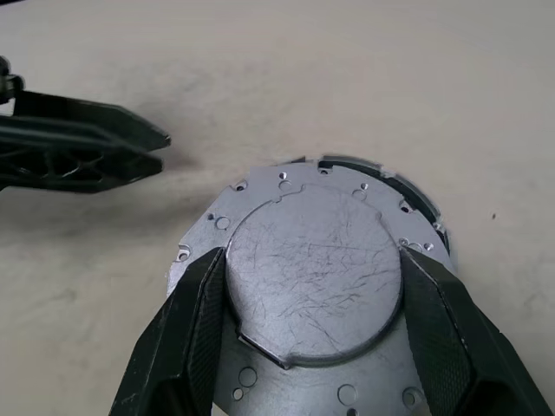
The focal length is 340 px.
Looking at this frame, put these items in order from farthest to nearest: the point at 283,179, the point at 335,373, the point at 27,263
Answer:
the point at 27,263, the point at 283,179, the point at 335,373

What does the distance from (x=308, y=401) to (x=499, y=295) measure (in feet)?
0.32

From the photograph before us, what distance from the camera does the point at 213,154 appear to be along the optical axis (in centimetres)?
20.5

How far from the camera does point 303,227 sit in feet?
0.35

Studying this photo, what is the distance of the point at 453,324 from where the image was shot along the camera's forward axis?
68 mm

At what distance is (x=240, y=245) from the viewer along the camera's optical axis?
103mm

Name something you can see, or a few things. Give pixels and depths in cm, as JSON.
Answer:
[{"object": "lid", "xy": [312, 281], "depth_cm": 9.5}]

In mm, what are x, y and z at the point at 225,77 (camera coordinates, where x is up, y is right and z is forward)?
(99, -36, 260)

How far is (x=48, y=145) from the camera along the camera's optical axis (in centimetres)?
12.2

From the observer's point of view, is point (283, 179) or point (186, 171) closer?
point (283, 179)

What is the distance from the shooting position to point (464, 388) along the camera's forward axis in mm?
62

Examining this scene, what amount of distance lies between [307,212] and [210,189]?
9.1 centimetres

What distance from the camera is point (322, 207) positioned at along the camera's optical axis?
0.11 meters

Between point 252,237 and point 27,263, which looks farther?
point 27,263

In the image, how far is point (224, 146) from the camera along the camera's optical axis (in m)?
0.21

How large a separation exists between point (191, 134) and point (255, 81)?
0.07m

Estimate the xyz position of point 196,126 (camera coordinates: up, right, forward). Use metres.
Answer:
(0.053, -0.051, 0.225)

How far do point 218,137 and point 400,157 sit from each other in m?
0.11
